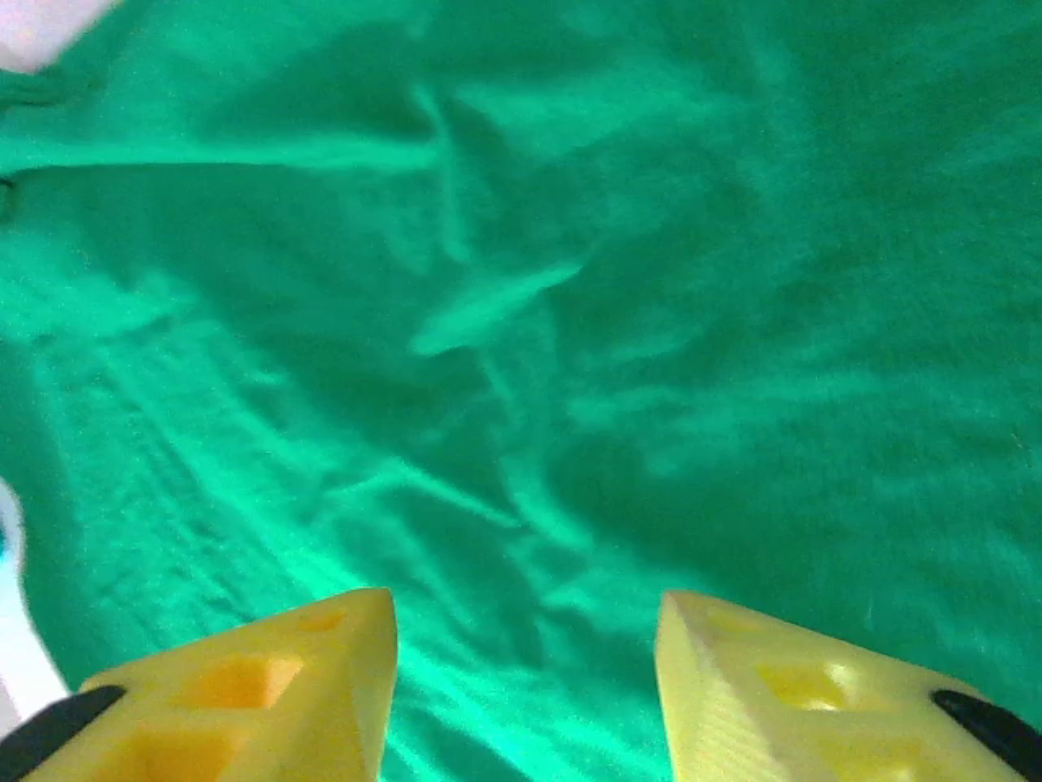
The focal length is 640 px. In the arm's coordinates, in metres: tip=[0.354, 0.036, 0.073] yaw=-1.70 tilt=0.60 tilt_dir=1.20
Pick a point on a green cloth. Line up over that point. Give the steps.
Green cloth: pixel (529, 316)
Where the gripper would land: (679, 468)
Error right in the image ≈ -0.039 m
Error up in the image ≈ 0.029 m
Image right, in the arm's axes = (cos(yaw), sin(yaw)) = (cos(-1.70), sin(-1.70)) = (-0.129, -0.992)
Image up, in the arm's axes = (-sin(yaw), cos(yaw)) = (0.992, -0.129)
Move = error right · image right + error up · image up = -0.039 · (-0.129, -0.992) + 0.029 · (0.992, -0.129) = (0.034, 0.035) m
Target = tip + move = (0.354, 0.036) + (0.034, 0.035) = (0.388, 0.071) m
Length of the move = √(0.034² + 0.035²) = 0.049 m
Lined up before moving (within 0.02 m)? 0.049 ≥ 0.02, so no
